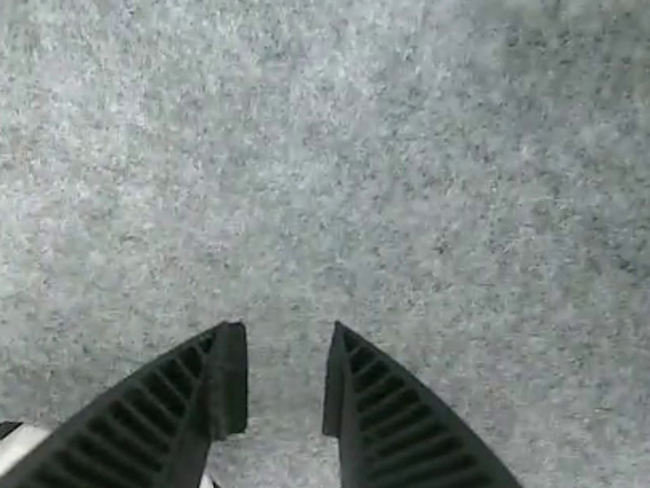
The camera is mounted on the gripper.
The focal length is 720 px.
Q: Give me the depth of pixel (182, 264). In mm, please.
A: About 221 millimeters from the camera.
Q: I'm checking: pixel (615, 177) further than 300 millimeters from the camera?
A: no
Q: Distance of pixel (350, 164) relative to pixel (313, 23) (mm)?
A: It's about 41 millimeters.
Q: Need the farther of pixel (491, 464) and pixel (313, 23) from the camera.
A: Pixel (313, 23), I'd say.
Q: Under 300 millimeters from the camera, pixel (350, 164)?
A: yes
